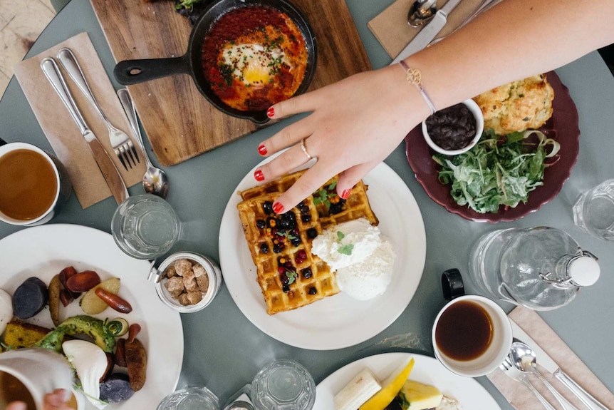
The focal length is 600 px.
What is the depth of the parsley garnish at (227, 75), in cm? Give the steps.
Edge pixels: (222, 62), (230, 85)
Real size across the line of sight ≈ 3.2 cm
Size in the image = sqrt((230 - 222)^2 + (85 - 62)^2) = 24 px
Distance from the camera = focal length * real size / size in the image = 600 * 3.2 / 24 = 80.0 cm
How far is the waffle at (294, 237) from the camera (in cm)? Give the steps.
Edge pixels: (250, 254), (375, 216)
Real size across the line of sight ≈ 17.2 cm
Size in the image = sqrt((375 - 250)^2 + (254 - 216)^2) = 131 px
Distance from the camera = focal length * real size / size in the image = 600 * 17.2 / 131 = 78.8 cm
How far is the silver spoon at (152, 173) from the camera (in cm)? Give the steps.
Edge pixels: (123, 88), (160, 196)
Real size across the line of sight ≈ 15.3 cm
Size in the image = sqrt((160 - 123)^2 + (196 - 88)^2) = 114 px
Distance from the camera = focal length * real size / size in the image = 600 * 15.3 / 114 = 80.5 cm
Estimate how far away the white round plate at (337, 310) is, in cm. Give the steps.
Edge pixels: (219, 249), (426, 249)
Real size across the line of sight ≈ 27.7 cm
Size in the image = 426 - 219 = 207 px
Distance from the camera = focal length * real size / size in the image = 600 * 27.7 / 207 = 80.3 cm
